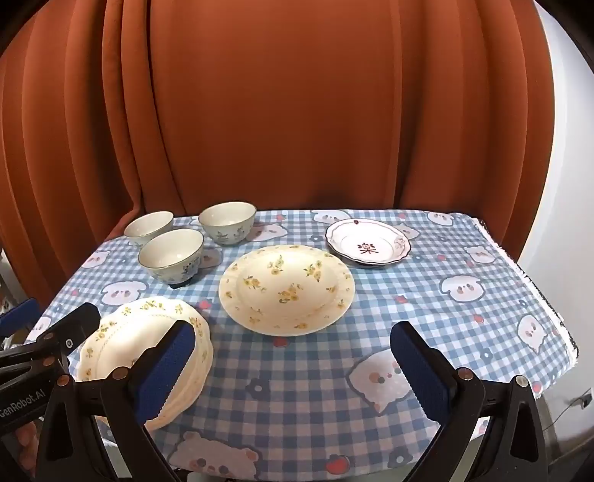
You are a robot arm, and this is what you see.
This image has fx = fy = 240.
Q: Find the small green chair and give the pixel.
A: I don't see the small green chair anywhere in the frame.
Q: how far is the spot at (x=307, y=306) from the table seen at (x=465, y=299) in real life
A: It comes to 29.9 cm.
